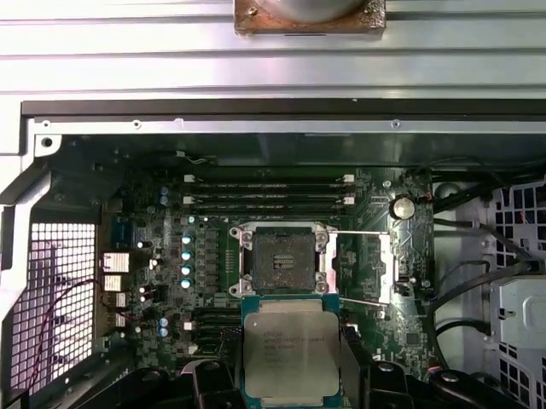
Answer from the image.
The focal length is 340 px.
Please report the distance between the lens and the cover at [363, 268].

32.0cm.

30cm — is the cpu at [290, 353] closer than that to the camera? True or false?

True.

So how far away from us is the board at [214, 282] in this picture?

31.8cm.

